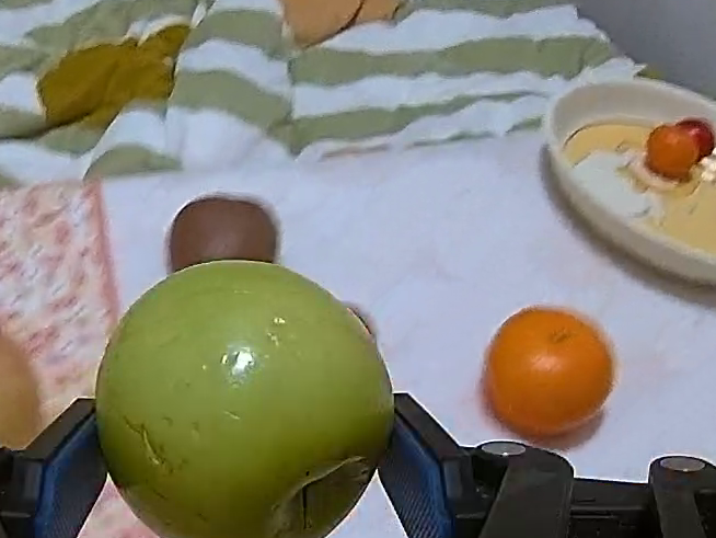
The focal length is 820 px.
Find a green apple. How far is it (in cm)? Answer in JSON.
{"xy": [242, 398], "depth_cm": 11.9}
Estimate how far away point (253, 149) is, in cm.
76.8
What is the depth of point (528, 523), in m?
0.086
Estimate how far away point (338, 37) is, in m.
1.010
